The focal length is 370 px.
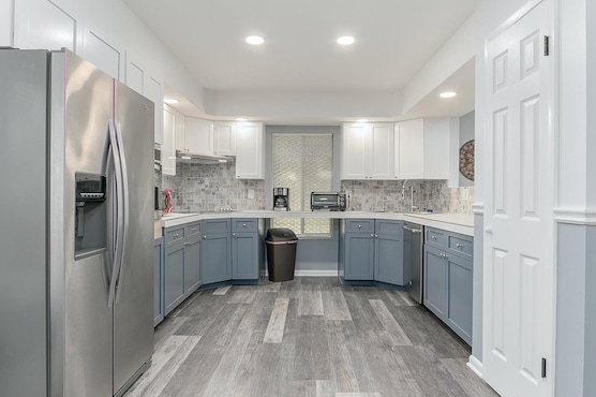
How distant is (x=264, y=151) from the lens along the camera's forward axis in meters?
5.13

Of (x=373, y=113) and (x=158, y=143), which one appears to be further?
(x=373, y=113)

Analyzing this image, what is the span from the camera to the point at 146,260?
227 centimetres

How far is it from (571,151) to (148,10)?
110 inches

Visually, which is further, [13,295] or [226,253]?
[226,253]

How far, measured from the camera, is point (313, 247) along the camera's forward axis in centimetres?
537

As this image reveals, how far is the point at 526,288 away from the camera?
6.10ft

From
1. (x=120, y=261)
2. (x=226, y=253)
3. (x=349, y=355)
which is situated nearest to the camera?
(x=120, y=261)

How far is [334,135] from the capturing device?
5.42 m

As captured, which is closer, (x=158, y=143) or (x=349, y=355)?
(x=349, y=355)

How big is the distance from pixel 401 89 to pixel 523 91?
293 centimetres

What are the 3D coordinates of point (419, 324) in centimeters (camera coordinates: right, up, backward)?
(108, -112, -328)

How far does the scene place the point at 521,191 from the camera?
1.92 meters

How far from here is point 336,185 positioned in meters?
5.41

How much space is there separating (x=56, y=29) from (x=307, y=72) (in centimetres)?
255

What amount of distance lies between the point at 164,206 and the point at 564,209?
3.57 m

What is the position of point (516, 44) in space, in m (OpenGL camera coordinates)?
(1.16, 0.82, -1.95)

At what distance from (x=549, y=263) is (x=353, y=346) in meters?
1.55

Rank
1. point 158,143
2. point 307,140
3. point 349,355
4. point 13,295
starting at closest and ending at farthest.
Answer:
1. point 13,295
2. point 349,355
3. point 158,143
4. point 307,140

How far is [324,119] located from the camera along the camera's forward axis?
16.2ft

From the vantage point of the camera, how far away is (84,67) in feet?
5.52

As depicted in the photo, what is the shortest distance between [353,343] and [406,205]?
2916mm

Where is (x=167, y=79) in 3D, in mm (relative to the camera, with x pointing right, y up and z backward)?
(-1213, 1104, -3433)
